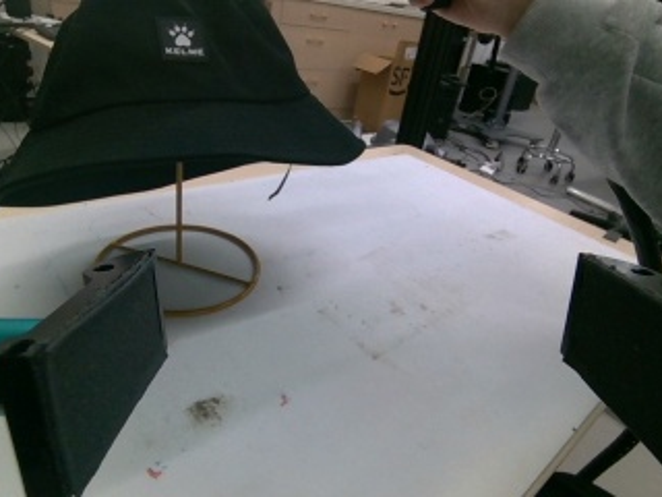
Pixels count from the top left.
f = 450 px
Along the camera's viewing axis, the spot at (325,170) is 75.4 cm out.
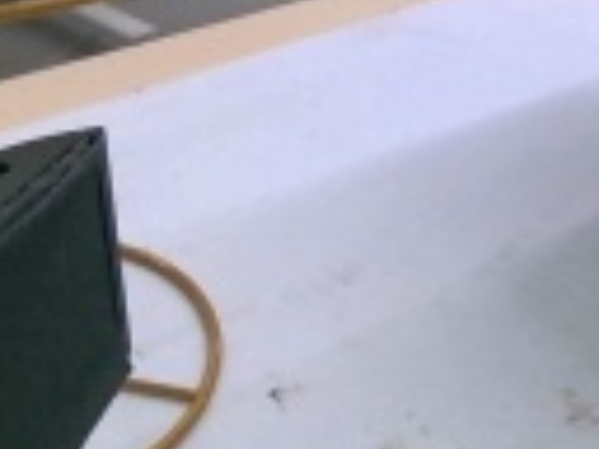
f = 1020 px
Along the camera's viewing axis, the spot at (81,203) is 8.8 cm out.
